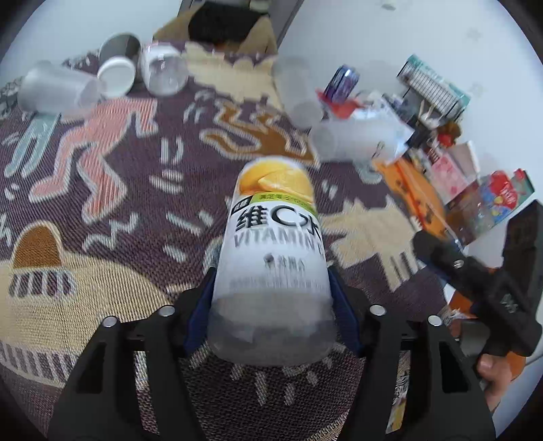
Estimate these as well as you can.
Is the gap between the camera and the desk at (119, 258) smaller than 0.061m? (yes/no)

no

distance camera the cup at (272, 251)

0.092m

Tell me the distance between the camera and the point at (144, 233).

0.141m

